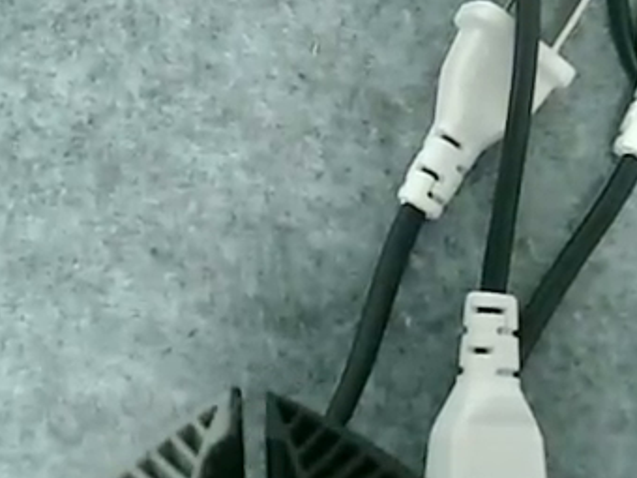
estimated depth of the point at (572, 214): 14.1 cm
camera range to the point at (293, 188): 14.0 cm
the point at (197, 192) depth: 13.8 cm
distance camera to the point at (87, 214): 13.7 cm
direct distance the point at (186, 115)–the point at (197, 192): 1.3 cm
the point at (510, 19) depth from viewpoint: 13.6 cm
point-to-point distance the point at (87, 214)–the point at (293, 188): 3.3 cm
